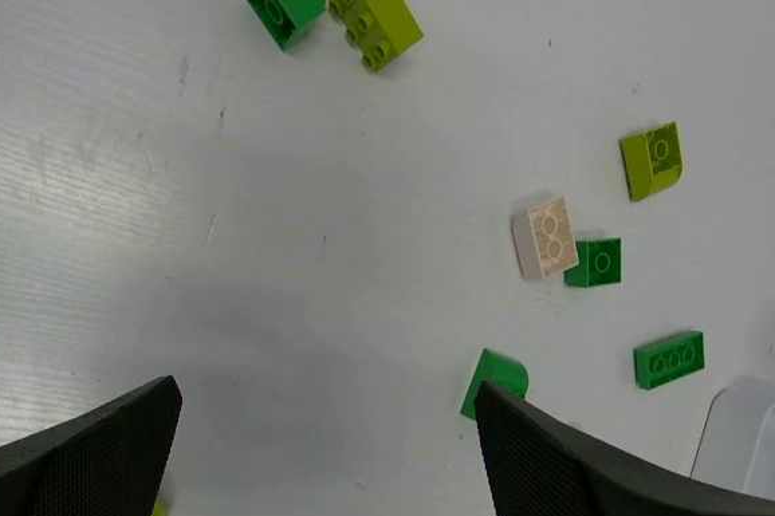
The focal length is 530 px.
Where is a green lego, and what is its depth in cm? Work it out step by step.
Location: (652, 153)
Opposite edges: (648, 131), (658, 190)
Apparent size = √((658 - 648)² + (190 - 131)²) = 60 px
True size ≈ 4.2 cm
Distance from the camera = focal length × true size / apparent size = 530 × 4.2 / 60 = 37.1 cm
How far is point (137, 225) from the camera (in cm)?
26.6
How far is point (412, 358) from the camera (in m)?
0.334
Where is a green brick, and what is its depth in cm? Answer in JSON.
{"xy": [664, 361], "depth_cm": 40.1}
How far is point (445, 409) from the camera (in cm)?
34.8
